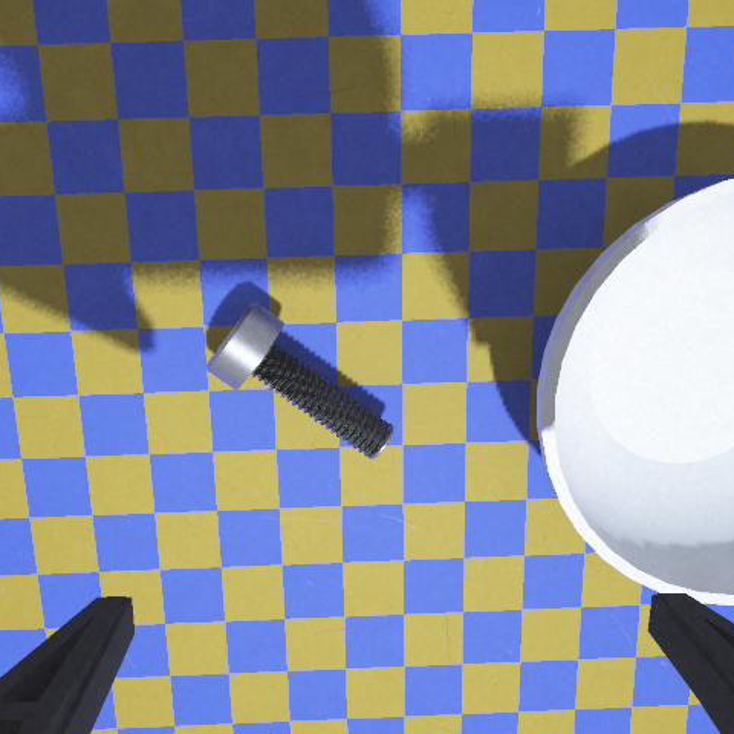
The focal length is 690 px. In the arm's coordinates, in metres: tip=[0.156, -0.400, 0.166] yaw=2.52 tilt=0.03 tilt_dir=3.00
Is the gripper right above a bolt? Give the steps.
Bolt: at (295, 381)
Where the gripper would land: (357, 435)
Error right in the picture ≈ -0.017 m
Error up in the picture ≈ 0.021 m
Picture right, in the arm's axes = (cos(yaw), sin(yaw)) = (cos(2.52), sin(2.52)) = (-0.813, 0.582)
Picture up, in the arm's axes = (-sin(yaw), cos(yaw)) = (-0.582, -0.813)
Move = error right * picture right + error up * picture up = -0.017 * (-0.813, 0.582) + 0.021 * (-0.582, -0.813) = (0.002, -0.027) m
Goal = tip + move = (0.156, -0.400) + (0.002, -0.027) = (0.158, -0.427) m
Distance to move = sqrt(0.002^2 + (-0.027)^2) = 0.027 m
Lined up (within 0.02 m)? 0.027 >= 0.02, so no
